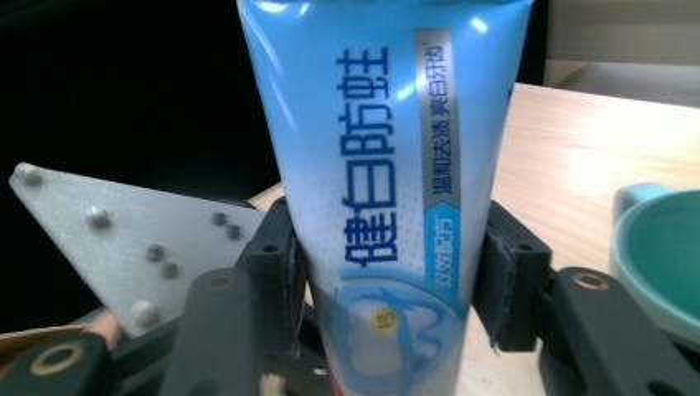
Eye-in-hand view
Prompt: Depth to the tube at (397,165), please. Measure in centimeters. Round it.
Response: About 7 cm

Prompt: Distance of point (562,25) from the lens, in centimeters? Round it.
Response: About 143 cm

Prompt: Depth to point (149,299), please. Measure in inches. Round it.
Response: About 4 in

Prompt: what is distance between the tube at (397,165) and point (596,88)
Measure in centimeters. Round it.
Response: About 186 cm

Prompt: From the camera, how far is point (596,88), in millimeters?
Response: About 1526 mm

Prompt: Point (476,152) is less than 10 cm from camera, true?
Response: Yes

